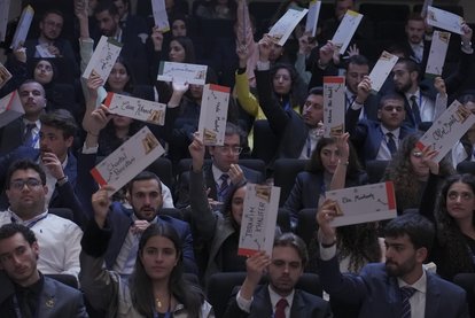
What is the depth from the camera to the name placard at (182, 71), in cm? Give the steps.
Opposite edges: (158, 70), (206, 75)
True span across the view ≈ 29.2 cm
Span in pixels = √((206 − 158)² + (75 − 70)²) = 48 px
Focal length ≈ 1480 px
Distance = focal length × true span / span in pixels = 1480 × 29.2 / 48 = 900.3 cm
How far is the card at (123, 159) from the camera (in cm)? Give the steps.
Opposite edges: (98, 185), (156, 138)
True span across the view ≈ 30.9 cm
Span in pixels = √((156 − 98)² + (185 − 138)²) = 75 px
Distance = focal length × true span / span in pixels = 1480 × 30.9 / 75 = 609.8 cm
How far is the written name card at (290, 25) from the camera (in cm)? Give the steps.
Opposite edges: (304, 8), (278, 45)
True span across the view ≈ 27.6 cm
Span in pixels = √((304 − 278)² + (45 − 8)²) = 45 px
Distance = focal length × true span / span in pixels = 1480 × 27.6 / 45 = 907.7 cm
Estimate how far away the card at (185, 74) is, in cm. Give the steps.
Opposite edges: (158, 70), (206, 75)
True span across the view ≈ 29.2 cm
Span in pixels = √((206 − 158)² + (75 − 70)²) = 48 px
Distance = focal length × true span / span in pixels = 1480 × 29.2 / 48 = 900.3 cm
